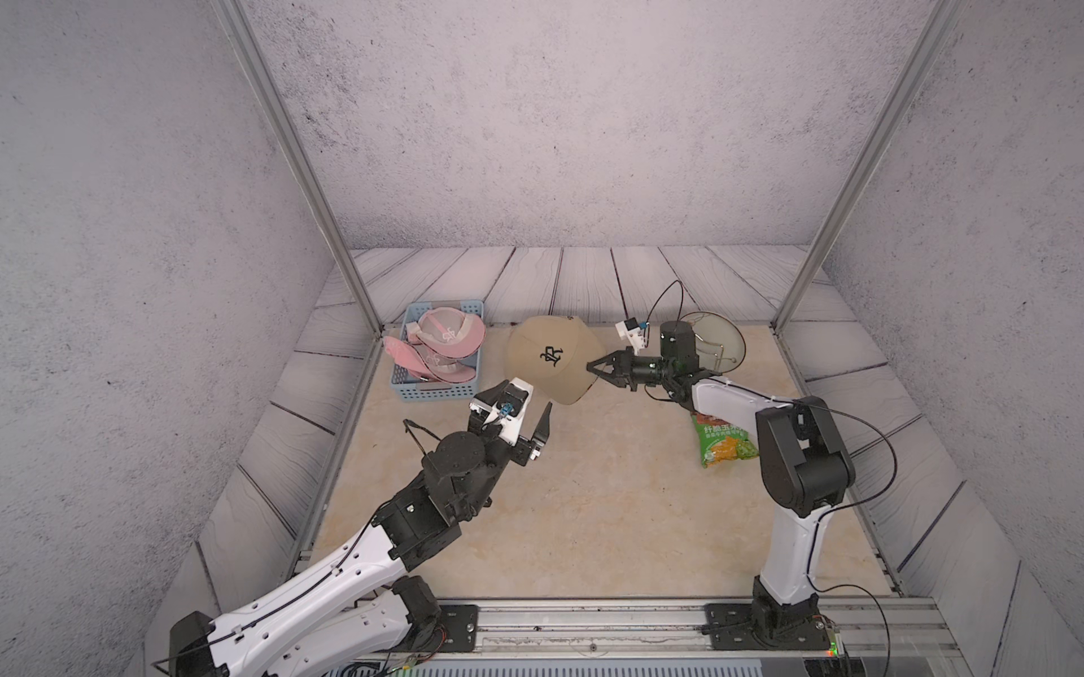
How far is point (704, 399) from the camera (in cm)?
72.2
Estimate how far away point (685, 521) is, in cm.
87.4
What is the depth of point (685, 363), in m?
0.785
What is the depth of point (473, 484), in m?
0.511
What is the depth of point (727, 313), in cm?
124.9
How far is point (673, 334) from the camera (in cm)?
77.2
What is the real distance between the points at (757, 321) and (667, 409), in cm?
45.5
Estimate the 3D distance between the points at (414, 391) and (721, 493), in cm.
73.4
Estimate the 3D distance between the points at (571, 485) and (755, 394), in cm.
45.6
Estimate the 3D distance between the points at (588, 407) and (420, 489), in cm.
56.2
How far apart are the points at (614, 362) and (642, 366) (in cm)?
6.0
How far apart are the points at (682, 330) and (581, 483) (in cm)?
39.8
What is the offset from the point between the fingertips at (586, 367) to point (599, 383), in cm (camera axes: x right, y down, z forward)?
2.7, 3.3, -0.8
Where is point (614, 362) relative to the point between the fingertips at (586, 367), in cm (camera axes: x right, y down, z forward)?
5.4, -1.1, -2.9
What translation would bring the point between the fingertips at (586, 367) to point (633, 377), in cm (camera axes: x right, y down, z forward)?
8.8, 1.9, -5.5
